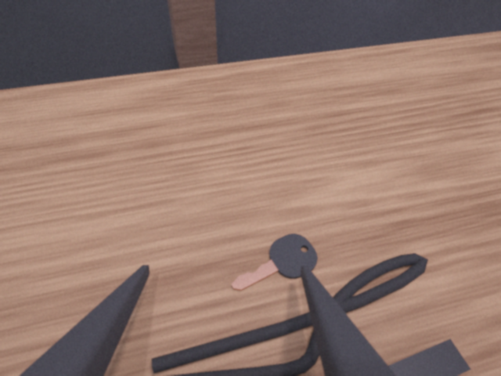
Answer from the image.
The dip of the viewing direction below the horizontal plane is 52°.
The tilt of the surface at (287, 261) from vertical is 90°.
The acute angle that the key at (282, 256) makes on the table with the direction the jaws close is 29°.
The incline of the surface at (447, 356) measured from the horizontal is 0°.
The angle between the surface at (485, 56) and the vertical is 90°.
